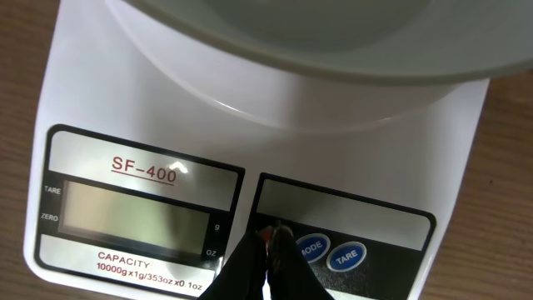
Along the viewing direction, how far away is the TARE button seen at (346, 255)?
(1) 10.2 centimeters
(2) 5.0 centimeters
1

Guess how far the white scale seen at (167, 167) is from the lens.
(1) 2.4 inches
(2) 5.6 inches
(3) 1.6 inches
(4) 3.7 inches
4

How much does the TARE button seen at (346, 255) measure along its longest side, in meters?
0.016 meters

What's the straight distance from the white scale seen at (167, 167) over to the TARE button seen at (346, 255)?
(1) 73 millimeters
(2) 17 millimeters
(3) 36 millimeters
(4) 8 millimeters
1

